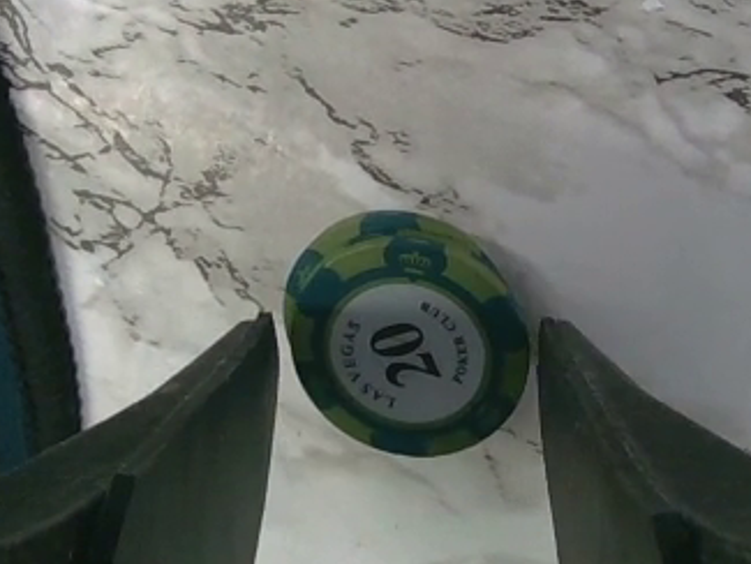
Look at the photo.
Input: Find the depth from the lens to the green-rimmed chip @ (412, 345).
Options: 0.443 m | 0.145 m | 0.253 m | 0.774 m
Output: 0.145 m
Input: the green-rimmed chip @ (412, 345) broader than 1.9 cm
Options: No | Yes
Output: Yes
